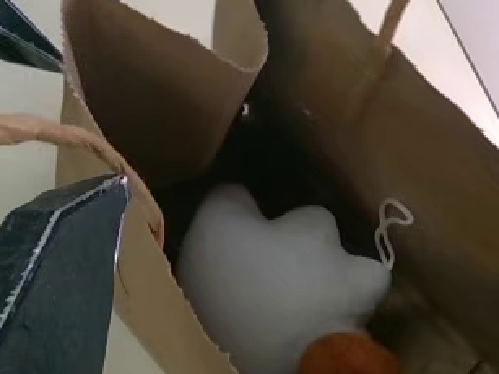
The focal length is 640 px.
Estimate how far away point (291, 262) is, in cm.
22.6
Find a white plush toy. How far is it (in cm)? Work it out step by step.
Pixel: (270, 285)
Edges: (190, 229), (321, 334)
Apparent size = √((321 − 190)² + (334 − 229)²) = 168 px
Physical size ≈ 5.9 cm
Distance = focal length × physical size / apparent size = 640 × 5.9 / 168 = 22.5 cm
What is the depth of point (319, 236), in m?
0.23
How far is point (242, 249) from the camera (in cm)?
22.7
